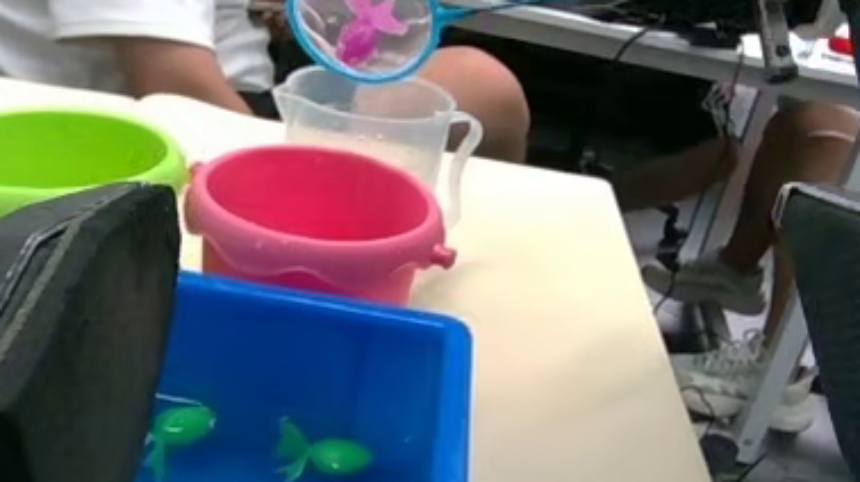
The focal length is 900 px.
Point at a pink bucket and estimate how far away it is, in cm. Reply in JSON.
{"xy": [331, 221], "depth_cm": 48.3}
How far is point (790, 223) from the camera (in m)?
0.099
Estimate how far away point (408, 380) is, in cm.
35.1
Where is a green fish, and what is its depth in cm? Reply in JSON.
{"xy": [331, 455], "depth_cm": 35.5}
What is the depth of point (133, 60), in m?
0.908
